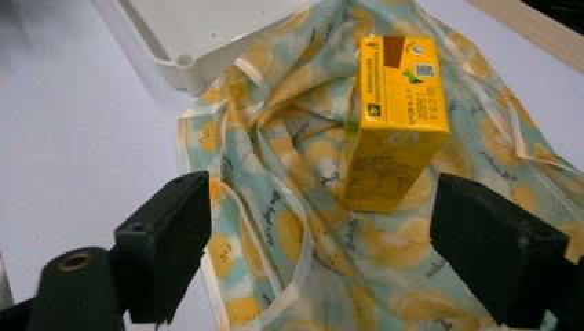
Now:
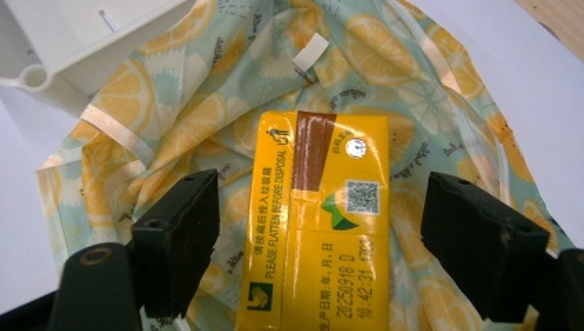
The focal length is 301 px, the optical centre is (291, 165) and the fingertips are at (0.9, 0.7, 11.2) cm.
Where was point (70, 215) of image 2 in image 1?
[194, 154]
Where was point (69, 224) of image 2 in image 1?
[193, 159]
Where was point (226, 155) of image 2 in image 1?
[305, 117]
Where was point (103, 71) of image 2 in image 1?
[219, 65]
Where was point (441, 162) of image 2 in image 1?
[468, 117]
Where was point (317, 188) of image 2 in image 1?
[398, 66]
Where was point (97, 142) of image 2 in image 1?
[236, 85]
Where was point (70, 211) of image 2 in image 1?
[194, 151]
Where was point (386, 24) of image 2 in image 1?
[418, 27]
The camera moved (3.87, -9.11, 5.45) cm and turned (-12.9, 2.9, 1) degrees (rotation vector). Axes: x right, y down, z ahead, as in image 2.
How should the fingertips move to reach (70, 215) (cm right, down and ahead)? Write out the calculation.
Match in image 1: (194, 154)
Lens distortion: small
Without the rotation = (194, 154) rotated by (12.9, -2.9, -1) degrees = (172, 85)
Disparity in y = 85 - 215 = -130 px
Pixels from centre = 85 - 165 = -80 px
Depth = (focal length × move down - pixels from centre × move ahead) / disparity = (301 × (-9.11) - (-80) × 5.45) / (-130) = (-2742.11 - (-436)) / (-130) = -2306.11 / (-130) = 17.7 cm
Right of the camera = (x - centre x) × depth / focal length = (70 - 291) × 17.7 / 301 = -13.0 cm
Down from the camera = (y - centre y) × depth / focal length = (215 - 165) × 17.7 / 301 = 2.9 cm
Offset = (right, down, depth) - fingertips = (-13.0, 2.9, 17.7) - (0.9, 0.7, 11.2) = (-13.9, 2.2, 6.5) cm
Would closing now pinch that exact spot? no
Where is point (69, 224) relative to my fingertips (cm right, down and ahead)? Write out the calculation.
Match in image 1: (193, 159)
Lens distortion: small
Without the rotation = (193, 159) rotated by (12.9, -2.9, -1) degrees = (172, 91)
Disparity in y = 91 - 224 = -133 px
Pixels from centre = 91 - 165 = -74 px
Depth = (focal length × move down - pixels from centre × move ahead) / disparity = (301 × (-9.11) - (-74) × 5.45) / (-133) = (-2742.11 - (-403.3)) / (-133) = -2338.81 / (-133) = 17.6 cm
Right of the camera ≈ -13.2 cm
Down from the camera ≈ 3.5 cm
Offset = (right, down, depth) - fingertips = (-13.2, 3.5, 17.6) - (0.9, 0.7, 11.2) = (-14.1, 2.8, 6.4) cm
Would closing now pinch that exact spot? no
